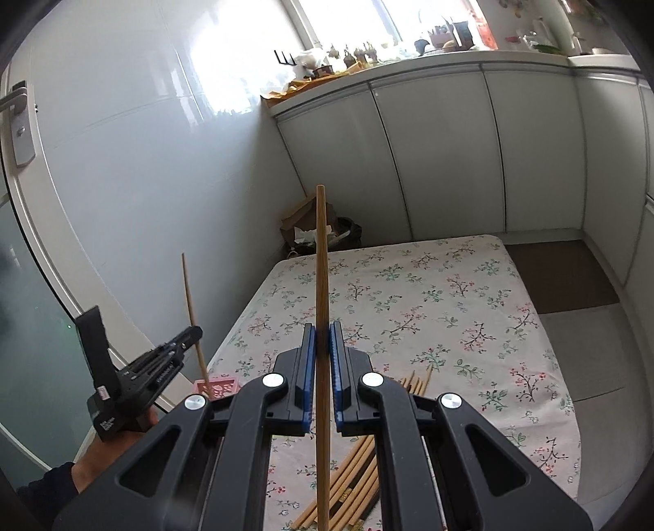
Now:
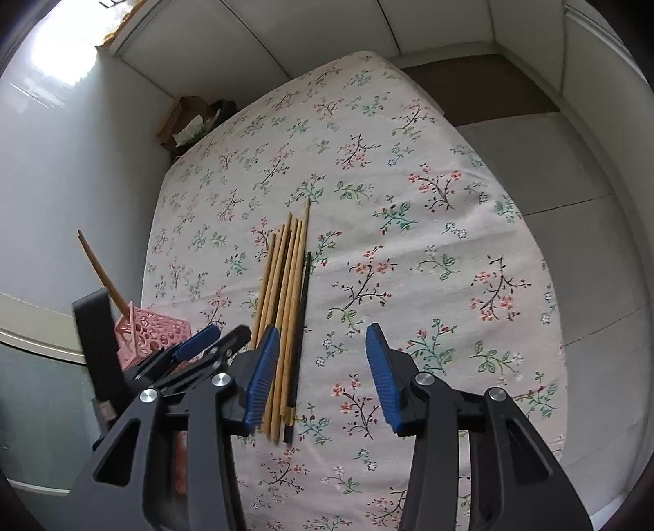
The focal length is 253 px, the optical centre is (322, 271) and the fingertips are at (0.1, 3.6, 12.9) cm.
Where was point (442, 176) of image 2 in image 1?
[533, 375]
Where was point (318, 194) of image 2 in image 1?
[440, 364]
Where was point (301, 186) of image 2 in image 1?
[427, 351]
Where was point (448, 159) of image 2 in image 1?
[539, 362]
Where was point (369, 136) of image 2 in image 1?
[489, 327]
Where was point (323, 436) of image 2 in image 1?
out of view
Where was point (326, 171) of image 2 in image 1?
[451, 346]
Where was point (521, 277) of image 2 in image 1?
[563, 452]
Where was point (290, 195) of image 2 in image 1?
[416, 355]
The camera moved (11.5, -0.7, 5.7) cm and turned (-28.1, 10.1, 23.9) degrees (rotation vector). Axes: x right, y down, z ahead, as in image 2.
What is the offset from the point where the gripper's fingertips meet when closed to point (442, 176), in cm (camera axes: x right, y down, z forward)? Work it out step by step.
Match in image 1: (533, 375)
Lens distortion: too large to triangulate
Depth by eye: about 21.4 cm
Right of the camera: about 11.7 cm
Down from the camera: about -9.3 cm
Offset = (right, down, depth) - fingertips = (11.7, -9.3, 21.4) - (0.1, 3.6, 12.9) = (11.6, -12.9, 8.5) cm
If I closed now, would that point be between the fingertips? no
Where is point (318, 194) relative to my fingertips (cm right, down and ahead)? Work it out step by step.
Match in image 1: (440, 364)
Lens distortion: too large to triangulate
Depth by eye: about 27.9 cm
Right of the camera: about -0.5 cm
Down from the camera: about -8.7 cm
Offset = (right, down, depth) - fingertips = (-0.5, -8.7, 27.9) - (0.1, 3.6, 12.9) = (-0.6, -12.3, 15.0) cm
If I closed now, would that point be between the fingertips? no
